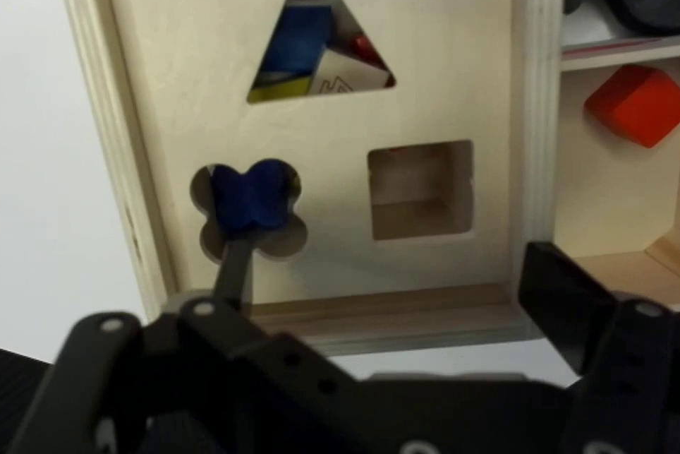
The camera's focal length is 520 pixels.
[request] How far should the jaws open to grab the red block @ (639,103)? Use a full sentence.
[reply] Measured across, the red block @ (639,103) comes to 3.9 centimeters.
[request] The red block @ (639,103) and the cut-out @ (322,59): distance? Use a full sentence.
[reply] The distance separating the red block @ (639,103) and the cut-out @ (322,59) is roughly 17.8 centimeters.
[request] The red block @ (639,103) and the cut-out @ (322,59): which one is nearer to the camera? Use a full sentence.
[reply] Comparing the red block @ (639,103) with the cut-out @ (322,59), the nearer to the camera is the cut-out.
